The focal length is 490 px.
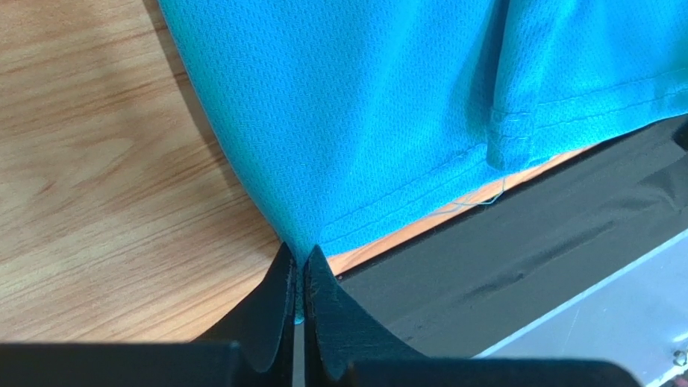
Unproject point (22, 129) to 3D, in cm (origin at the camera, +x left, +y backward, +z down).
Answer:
(6.5, -9.2, -1.3)

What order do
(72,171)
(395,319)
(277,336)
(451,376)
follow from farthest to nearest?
(395,319) → (72,171) → (277,336) → (451,376)

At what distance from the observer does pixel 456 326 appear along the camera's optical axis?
24.4cm

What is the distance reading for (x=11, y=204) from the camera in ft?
0.326

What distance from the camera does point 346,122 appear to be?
0.127m

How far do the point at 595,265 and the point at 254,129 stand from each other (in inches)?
9.52

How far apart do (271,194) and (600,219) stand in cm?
19.3

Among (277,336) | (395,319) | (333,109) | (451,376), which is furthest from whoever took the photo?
(395,319)

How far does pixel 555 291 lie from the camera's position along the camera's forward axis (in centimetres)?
27.9

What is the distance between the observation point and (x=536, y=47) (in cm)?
14.2

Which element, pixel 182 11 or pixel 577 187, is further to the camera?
pixel 577 187

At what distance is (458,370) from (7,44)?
3.66 inches

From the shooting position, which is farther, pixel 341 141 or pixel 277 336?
pixel 341 141

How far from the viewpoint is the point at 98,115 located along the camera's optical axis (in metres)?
0.098

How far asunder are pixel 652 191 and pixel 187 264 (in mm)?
243

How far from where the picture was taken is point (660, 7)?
0.168m

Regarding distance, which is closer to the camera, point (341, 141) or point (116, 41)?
point (116, 41)

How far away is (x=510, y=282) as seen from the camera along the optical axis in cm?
24.4

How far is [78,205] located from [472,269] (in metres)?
0.165

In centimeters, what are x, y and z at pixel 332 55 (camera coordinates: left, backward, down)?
(0.3, -11.5, -3.3)

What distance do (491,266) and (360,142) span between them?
12.1 cm

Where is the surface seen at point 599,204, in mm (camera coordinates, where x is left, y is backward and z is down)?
(-122, -243, 5)

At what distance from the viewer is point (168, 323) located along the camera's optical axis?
14.6 cm
